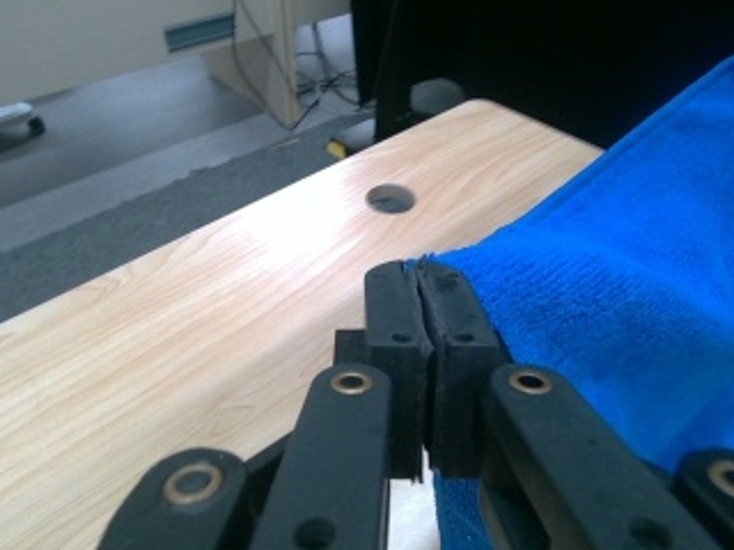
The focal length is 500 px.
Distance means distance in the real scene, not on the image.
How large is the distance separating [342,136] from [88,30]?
0.773m

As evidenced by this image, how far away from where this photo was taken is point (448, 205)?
0.494 m

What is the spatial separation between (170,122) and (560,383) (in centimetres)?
188.3

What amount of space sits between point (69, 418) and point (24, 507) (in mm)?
57

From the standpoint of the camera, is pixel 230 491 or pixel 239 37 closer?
pixel 230 491

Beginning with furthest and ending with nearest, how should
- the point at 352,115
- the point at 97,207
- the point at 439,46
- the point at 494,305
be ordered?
the point at 352,115 > the point at 439,46 > the point at 97,207 > the point at 494,305

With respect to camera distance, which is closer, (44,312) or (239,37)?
(44,312)

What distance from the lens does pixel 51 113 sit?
1.739 metres

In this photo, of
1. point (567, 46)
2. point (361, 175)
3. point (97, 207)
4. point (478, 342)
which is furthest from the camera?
point (97, 207)

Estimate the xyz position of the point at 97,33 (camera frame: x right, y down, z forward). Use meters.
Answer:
(-0.665, -0.597, 1.211)

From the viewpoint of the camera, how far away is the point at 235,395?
1.106 ft

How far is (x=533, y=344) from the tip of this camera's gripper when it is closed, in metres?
0.051

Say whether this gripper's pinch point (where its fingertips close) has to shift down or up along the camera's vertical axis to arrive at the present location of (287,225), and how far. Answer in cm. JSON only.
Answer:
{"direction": "up", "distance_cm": 5.3}

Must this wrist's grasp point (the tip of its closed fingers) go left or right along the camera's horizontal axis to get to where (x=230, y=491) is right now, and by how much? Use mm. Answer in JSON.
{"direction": "left", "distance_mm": 23}

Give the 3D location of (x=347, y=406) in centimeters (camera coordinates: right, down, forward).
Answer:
(-0.3, 1.8, 6.6)

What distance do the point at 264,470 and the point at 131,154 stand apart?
5.693 ft

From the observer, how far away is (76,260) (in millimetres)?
1238

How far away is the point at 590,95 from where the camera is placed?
1.259 meters

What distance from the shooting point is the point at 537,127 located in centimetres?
61.2

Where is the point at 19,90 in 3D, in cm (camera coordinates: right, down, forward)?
(-83.8, -44.6, 118.1)

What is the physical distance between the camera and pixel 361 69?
1.575 metres

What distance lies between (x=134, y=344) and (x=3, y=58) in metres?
1.150

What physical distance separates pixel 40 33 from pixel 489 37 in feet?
3.810

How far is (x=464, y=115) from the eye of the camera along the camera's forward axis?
24.61 inches

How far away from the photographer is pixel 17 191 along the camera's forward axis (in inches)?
56.29

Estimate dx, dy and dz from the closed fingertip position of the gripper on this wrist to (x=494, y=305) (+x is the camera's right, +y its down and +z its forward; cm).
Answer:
(2.7, 0.1, 2.5)

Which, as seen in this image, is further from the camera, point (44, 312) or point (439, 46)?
point (439, 46)
